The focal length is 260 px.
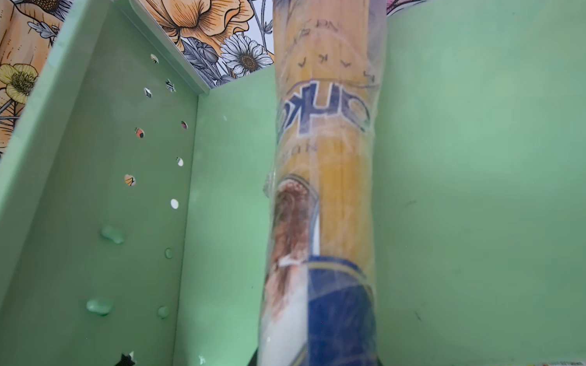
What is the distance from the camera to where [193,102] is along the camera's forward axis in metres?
0.216

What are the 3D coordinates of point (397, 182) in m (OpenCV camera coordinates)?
(0.052, 0.000, 0.126)

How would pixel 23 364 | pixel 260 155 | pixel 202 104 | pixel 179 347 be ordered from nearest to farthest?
pixel 23 364
pixel 179 347
pixel 260 155
pixel 202 104

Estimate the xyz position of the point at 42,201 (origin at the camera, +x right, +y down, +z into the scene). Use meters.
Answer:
(-0.092, 0.007, 0.105)

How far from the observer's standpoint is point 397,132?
0.455 feet

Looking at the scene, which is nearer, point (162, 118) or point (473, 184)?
point (473, 184)

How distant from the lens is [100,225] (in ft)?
0.403

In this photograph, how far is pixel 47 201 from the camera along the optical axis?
10.7 cm

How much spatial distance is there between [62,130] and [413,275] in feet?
0.495

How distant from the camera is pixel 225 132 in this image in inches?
7.69

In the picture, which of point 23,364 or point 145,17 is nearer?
point 23,364

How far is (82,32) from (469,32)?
19.8 centimetres

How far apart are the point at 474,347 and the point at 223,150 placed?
0.564 ft

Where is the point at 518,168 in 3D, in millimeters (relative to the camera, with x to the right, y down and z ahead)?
(100, -6, 108)

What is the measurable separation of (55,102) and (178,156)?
74 millimetres

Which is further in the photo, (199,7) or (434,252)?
(199,7)

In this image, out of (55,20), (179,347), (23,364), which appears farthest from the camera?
(55,20)

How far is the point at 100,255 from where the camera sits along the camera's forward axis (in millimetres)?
119

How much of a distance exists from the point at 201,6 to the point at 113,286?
548mm

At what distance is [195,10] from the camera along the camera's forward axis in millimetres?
545

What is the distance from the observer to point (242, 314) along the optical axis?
0.130 metres

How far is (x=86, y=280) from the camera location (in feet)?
0.361

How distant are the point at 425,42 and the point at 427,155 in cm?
7.5
